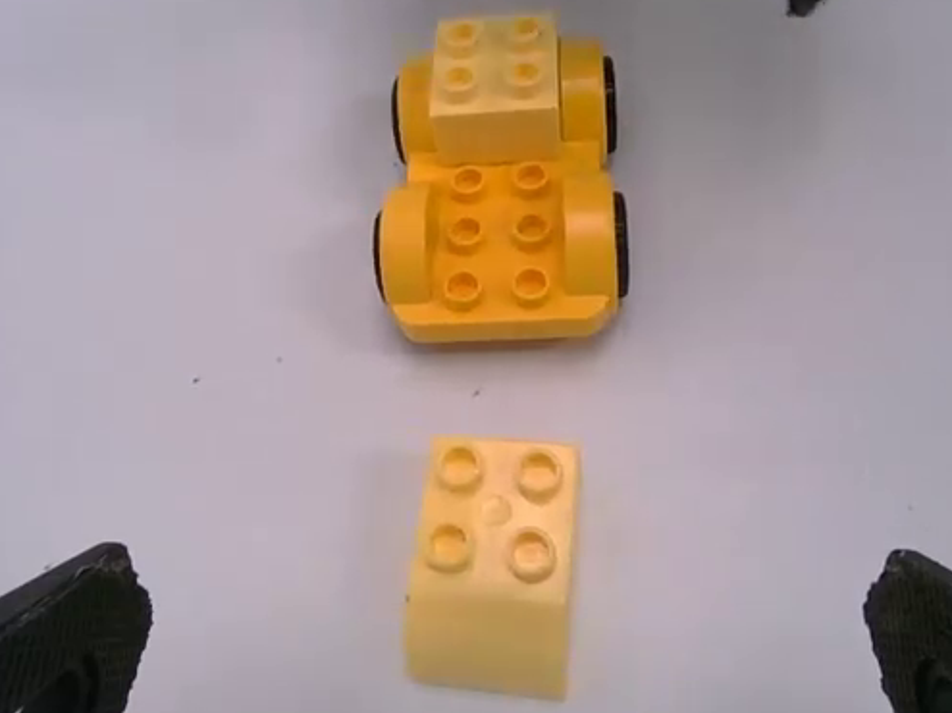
the loose block at x=492, y=609, width
Answer in inches.
The loose block at x=492, y=609: about 1.2 inches.
How long is it, the loose block at x=492, y=609, in inches?
Around 2.0 inches, longest side.
